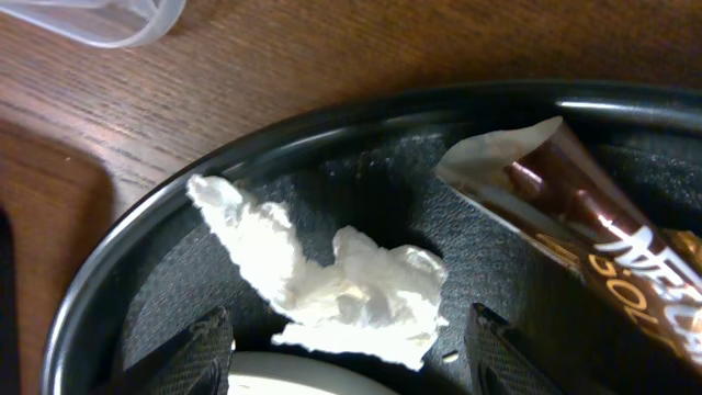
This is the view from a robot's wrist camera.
1. is the brown wrapper @ 524,171 more right than the gripper fingers
Yep.
2. Distance, please: fingertips to the white tissue @ 359,303. Use meters.
0.015 m.
3. how far away is the brown wrapper @ 524,171 from the camera in this shot
Use meters.
0.067 m.
